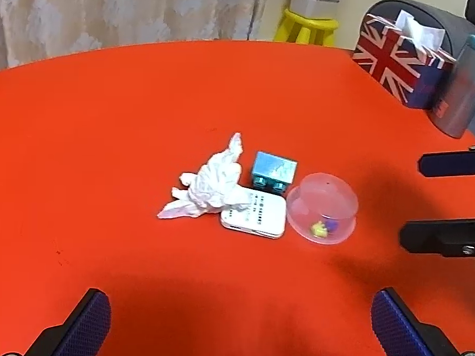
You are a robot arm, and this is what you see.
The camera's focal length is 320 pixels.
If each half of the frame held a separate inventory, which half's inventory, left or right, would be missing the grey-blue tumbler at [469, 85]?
Left
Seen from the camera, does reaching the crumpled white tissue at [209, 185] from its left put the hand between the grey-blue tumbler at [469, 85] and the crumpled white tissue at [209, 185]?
No
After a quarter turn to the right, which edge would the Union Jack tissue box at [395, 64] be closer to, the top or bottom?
Bottom
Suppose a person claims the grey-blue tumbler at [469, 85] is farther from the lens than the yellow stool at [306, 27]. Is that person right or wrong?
Wrong
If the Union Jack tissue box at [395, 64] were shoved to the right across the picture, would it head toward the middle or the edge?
The edge
